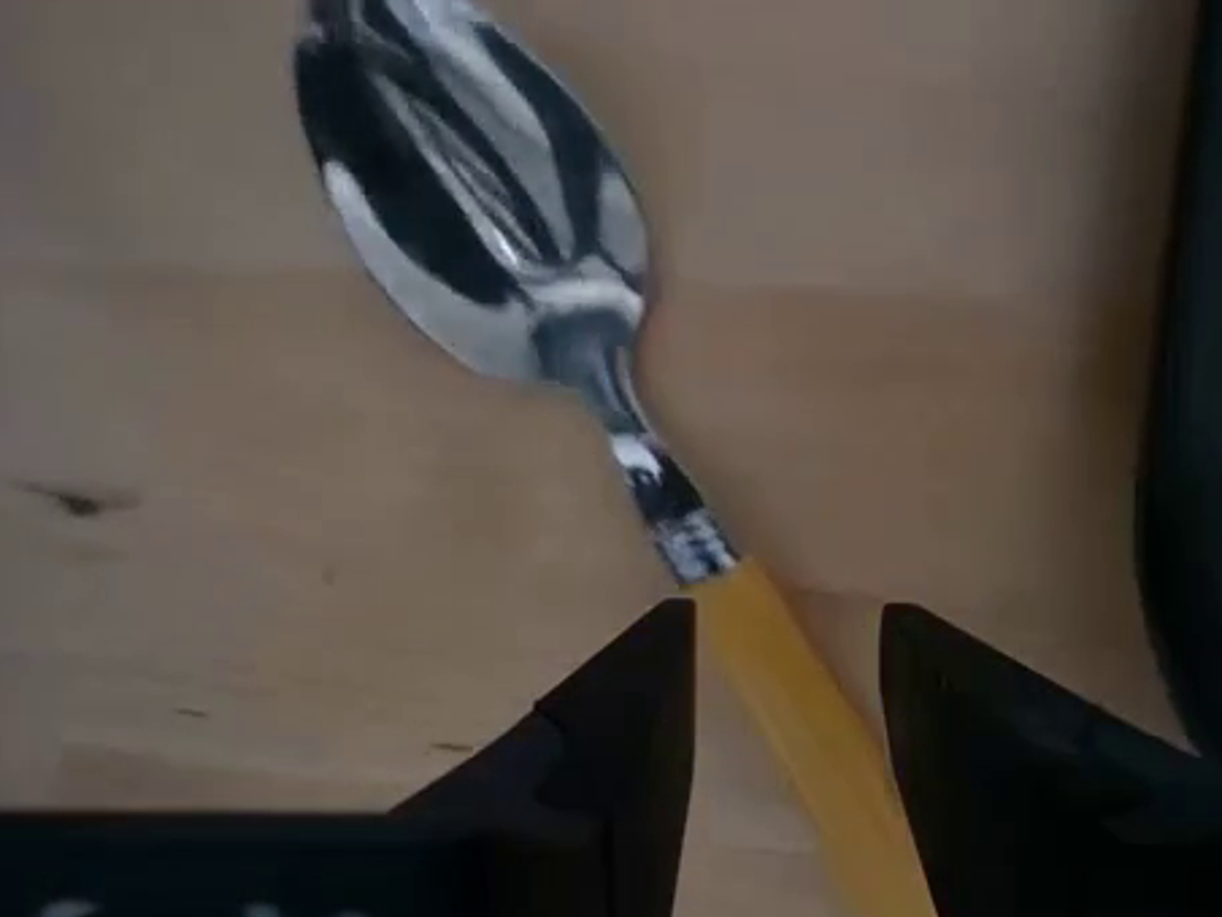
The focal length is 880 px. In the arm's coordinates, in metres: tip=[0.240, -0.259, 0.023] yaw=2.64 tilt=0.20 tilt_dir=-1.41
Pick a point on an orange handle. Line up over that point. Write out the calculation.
Orange handle: pixel (779, 664)
Going straight down, the gripper lands at: (808, 560)
Error right in the image ≈ -0.004 m
Error up in the image ≈ -0.017 m
Image right, in the arm's axes = (cos(yaw), sin(yaw)) = (cos(2.64), sin(2.64)) = (-0.877, 0.481)
Image up, in the arm's axes = (-sin(yaw), cos(yaw)) = (-0.481, -0.877)
Move = error right * image right + error up * image up = -0.004 * (-0.877, 0.481) + (-0.017) * (-0.481, -0.877) = (0.012, 0.013) m
Target = tip + move = (0.240, -0.259) + (0.012, 0.013) = (0.252, -0.246) m
Distance to move = sqrt(0.012^2 + 0.013^2) = 0.018 m
Lined up before the move (within 0.02 m)? 0.018 < 0.02, so yes
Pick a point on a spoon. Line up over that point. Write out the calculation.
Spoon: pixel (482, 204)
Going straight down, the gripper lands at: (808, 560)
Error right in the image ≈ -0.053 m
Error up in the image ≈ 0.060 m
Image right, in the arm's axes = (cos(yaw), sin(yaw)) = (cos(2.64), sin(2.64)) = (-0.877, 0.481)
Image up, in the arm's axes = (-sin(yaw), cos(yaw)) = (-0.481, -0.877)
Move = error right * image right + error up * image up = -0.053 * (-0.877, 0.481) + 0.060 * (-0.481, -0.877) = (0.018, -0.078) m
Target = tip + move = (0.240, -0.259) + (0.018, -0.078) = (0.258, -0.337) m
Distance to move = sqrt(0.018^2 + (-0.078)^2) = 0.080 m
Lined up before the move (within 0.02 m)? 0.080 >= 0.02, so no
